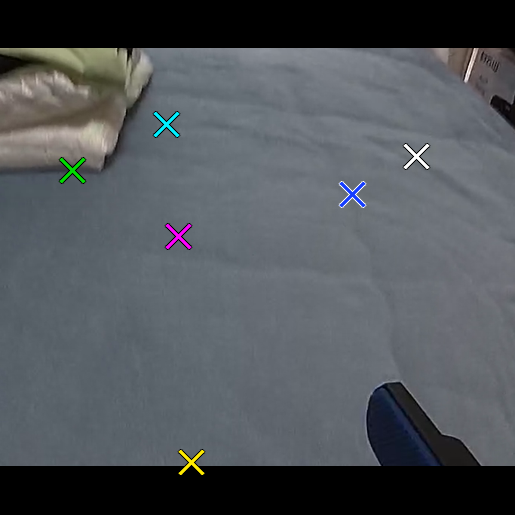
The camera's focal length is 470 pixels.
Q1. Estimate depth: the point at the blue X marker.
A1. 22.8 inches.

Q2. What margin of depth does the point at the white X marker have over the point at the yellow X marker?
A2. 15.4 inches.

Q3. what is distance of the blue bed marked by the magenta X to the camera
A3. 18.2 inches.

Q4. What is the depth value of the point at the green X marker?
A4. 20.1 inches.

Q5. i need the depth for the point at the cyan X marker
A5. 24.2 inches.

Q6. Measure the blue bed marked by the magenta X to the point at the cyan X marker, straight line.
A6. 8.9 inches.

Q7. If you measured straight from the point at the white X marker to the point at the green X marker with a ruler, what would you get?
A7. 19.8 inches.

